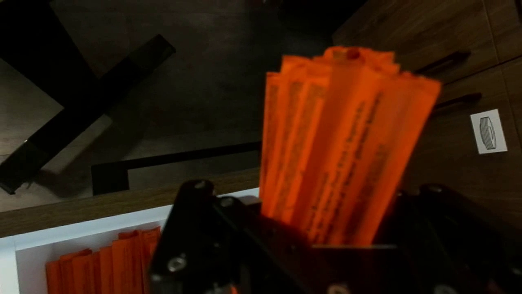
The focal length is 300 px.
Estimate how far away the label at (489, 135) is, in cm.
71.7
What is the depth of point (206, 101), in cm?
116.1
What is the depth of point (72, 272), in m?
0.307
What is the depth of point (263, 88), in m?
1.245
